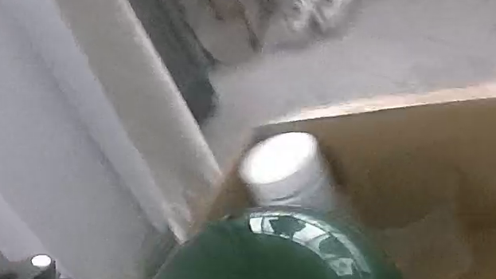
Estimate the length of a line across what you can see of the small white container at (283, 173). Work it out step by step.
Physical size ≈ 5.6 cm
Opposite edges: (251, 194), (325, 164)
Apparent size = √((325 - 251)² + (194 - 164)²) = 80 px
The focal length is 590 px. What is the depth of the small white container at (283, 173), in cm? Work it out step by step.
Depth = focal length × physical size / apparent size = 590 × 5.6 / 80 = 41.3 cm
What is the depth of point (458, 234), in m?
0.423
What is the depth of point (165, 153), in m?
1.319
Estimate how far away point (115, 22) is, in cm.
117.8
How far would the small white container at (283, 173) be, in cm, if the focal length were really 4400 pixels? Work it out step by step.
Depth = focal length × physical size / apparent size = 4400 × 5.6 / 80 = 308.0 cm
